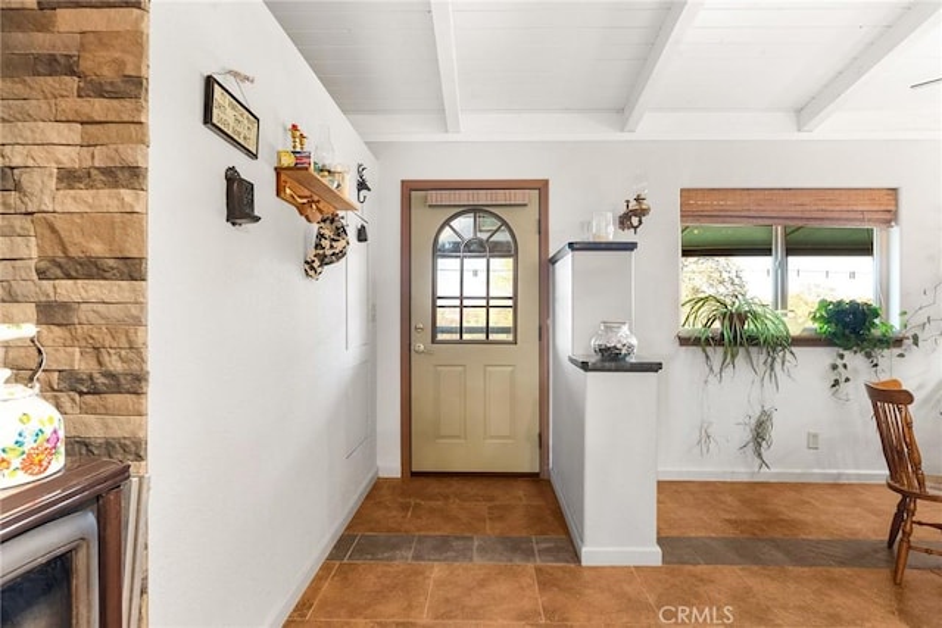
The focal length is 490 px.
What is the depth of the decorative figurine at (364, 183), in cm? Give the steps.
Opposite edges: (359, 163), (363, 204)
True size ~ 24.9 cm
Size in pixels = sqrt((363 - 359)**2 + (204 - 163)**2) = 41 px
Distance from the camera = focal length * true size / size in pixels = 490 * 24.9 / 41 = 297.6 cm
